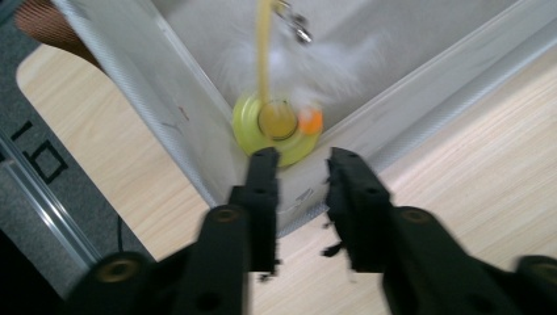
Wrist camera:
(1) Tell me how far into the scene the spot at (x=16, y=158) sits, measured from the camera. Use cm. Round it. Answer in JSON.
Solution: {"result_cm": 101}
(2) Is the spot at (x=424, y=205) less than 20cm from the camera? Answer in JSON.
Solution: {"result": false}
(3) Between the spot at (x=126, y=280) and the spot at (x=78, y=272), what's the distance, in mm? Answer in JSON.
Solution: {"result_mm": 1295}
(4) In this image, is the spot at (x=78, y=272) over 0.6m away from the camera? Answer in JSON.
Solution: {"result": true}
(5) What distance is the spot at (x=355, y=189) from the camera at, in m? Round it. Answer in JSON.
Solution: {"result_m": 0.08}
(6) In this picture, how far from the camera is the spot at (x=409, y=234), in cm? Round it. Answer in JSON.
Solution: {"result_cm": 7}
